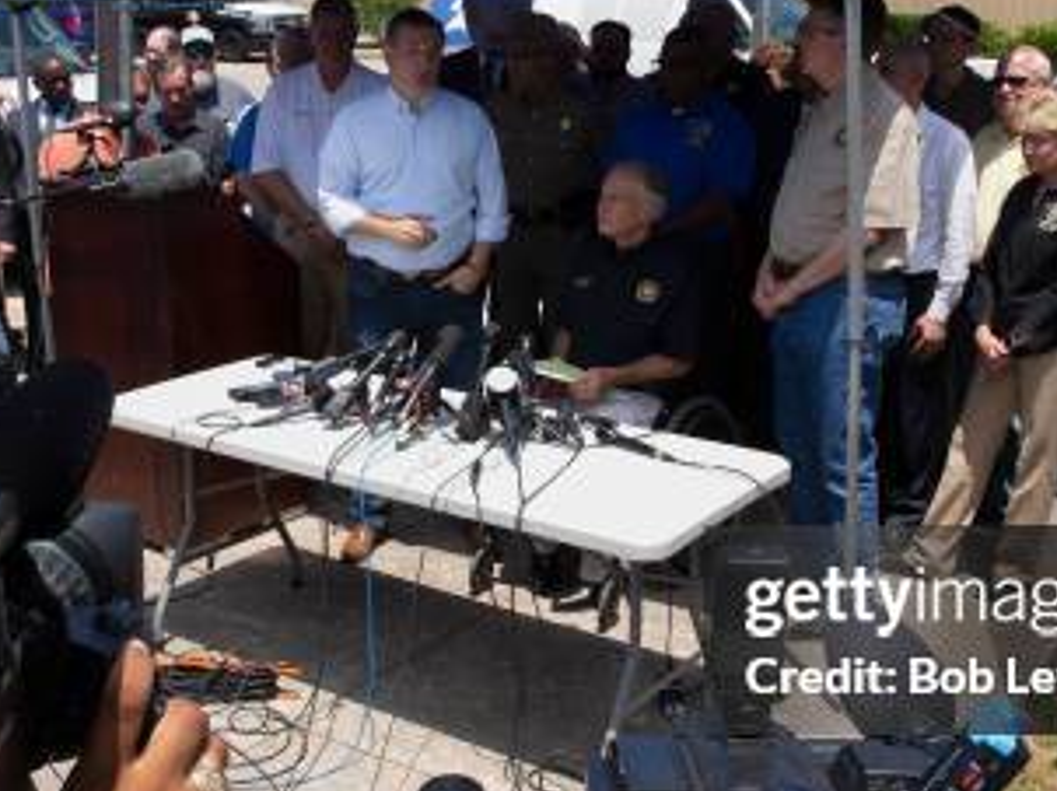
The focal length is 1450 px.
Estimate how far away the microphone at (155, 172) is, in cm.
335.9
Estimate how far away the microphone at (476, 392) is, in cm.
423.8
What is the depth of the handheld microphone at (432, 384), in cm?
445.3
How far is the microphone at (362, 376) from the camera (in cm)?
449.2
